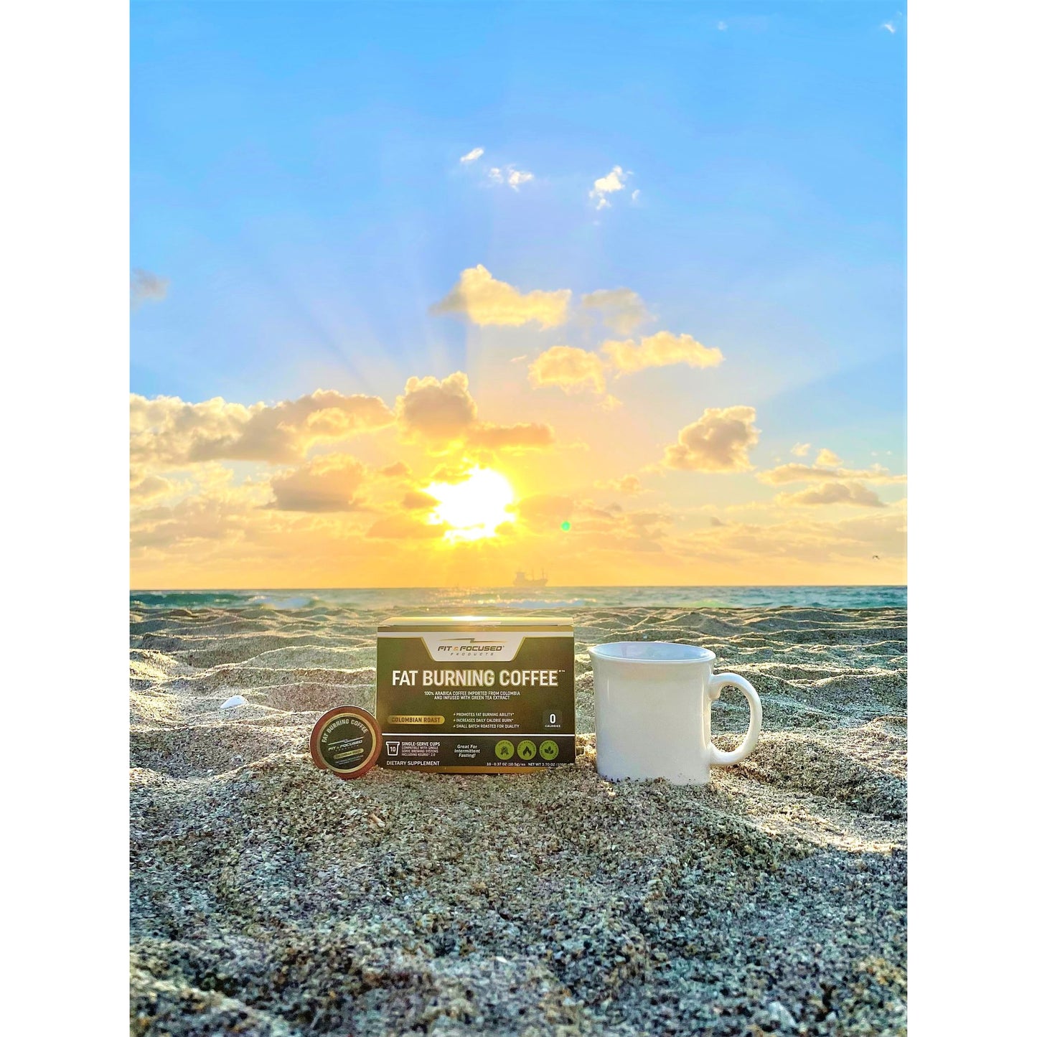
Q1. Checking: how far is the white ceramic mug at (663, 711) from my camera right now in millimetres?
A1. Approx. 677 mm

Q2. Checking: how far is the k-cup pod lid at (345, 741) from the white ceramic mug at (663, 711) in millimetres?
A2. Approx. 217 mm

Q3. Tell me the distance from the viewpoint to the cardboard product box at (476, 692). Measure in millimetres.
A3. Approx. 710 mm

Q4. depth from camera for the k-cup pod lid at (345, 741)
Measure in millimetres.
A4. Approx. 694 mm

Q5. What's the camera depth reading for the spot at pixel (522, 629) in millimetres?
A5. Approx. 720 mm

